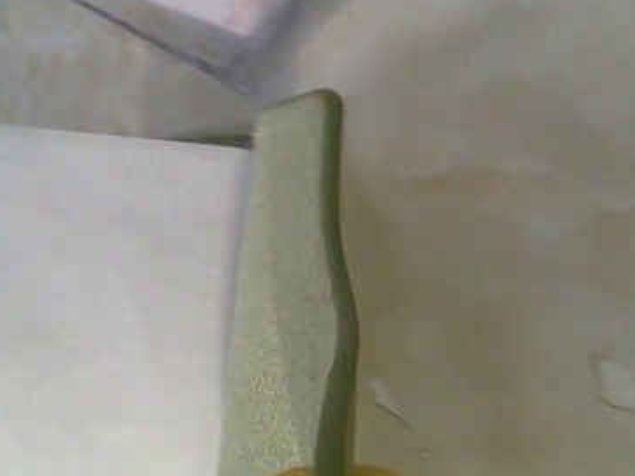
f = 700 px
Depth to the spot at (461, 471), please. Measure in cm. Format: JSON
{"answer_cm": 12.8}
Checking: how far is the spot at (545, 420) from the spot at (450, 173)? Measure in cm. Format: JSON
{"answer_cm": 4.8}
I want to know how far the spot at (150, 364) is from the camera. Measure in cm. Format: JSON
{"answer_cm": 14.5}
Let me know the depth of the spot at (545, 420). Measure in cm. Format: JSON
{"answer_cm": 11.4}
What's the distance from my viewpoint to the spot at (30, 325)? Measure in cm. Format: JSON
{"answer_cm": 13.8}
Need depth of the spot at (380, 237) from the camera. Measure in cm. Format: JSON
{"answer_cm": 14.6}
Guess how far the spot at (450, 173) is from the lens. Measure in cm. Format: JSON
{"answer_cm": 13.2}
